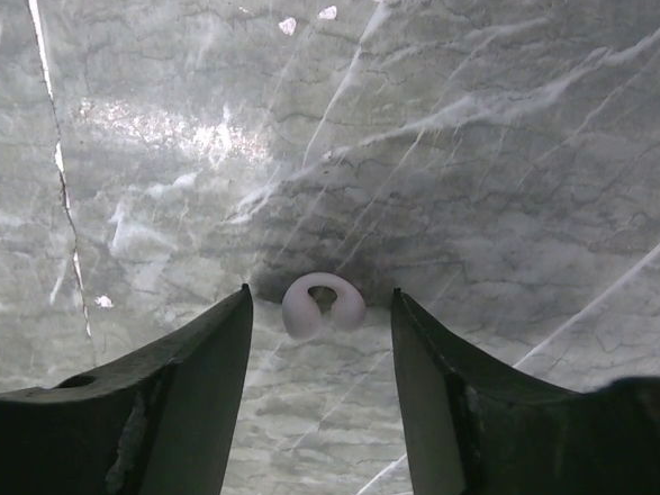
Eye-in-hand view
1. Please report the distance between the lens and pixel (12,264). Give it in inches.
6.5 in.
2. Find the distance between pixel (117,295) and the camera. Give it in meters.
0.166 m.
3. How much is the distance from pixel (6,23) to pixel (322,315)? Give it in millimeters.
127 mm.
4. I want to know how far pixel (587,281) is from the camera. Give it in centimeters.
13.9 cm.
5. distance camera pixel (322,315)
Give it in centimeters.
15.8 cm.
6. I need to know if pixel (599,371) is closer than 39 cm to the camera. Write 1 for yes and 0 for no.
1
